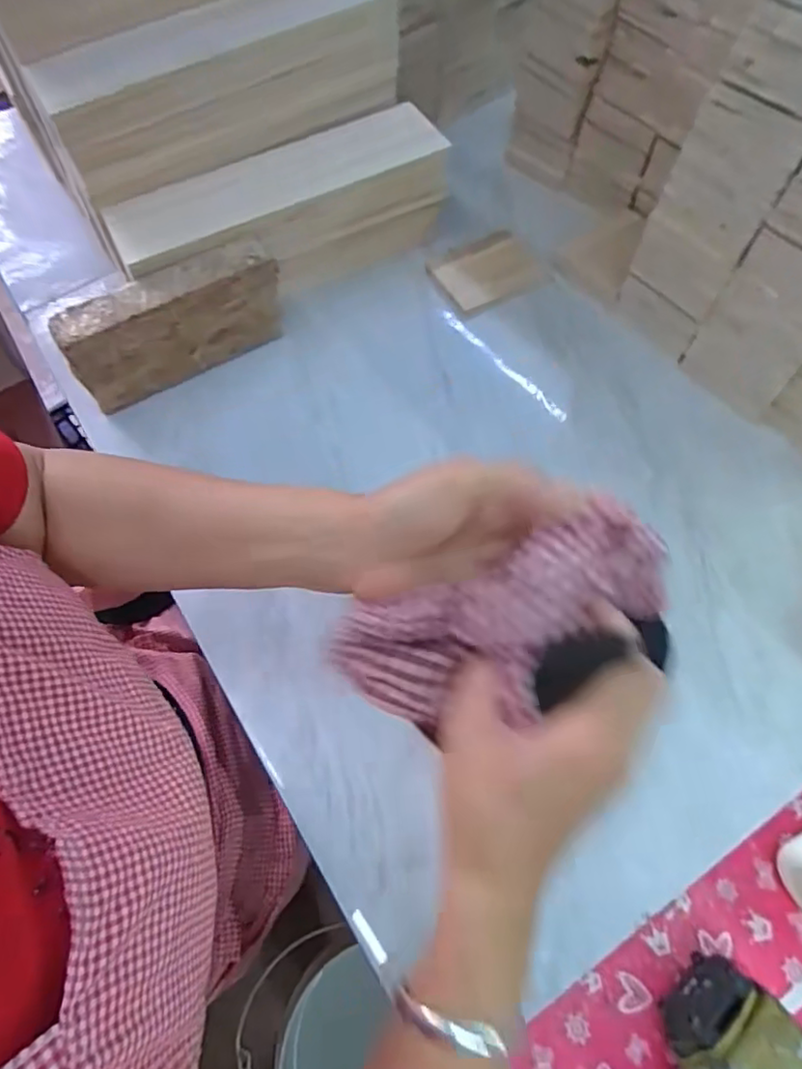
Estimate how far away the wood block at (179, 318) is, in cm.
59.6
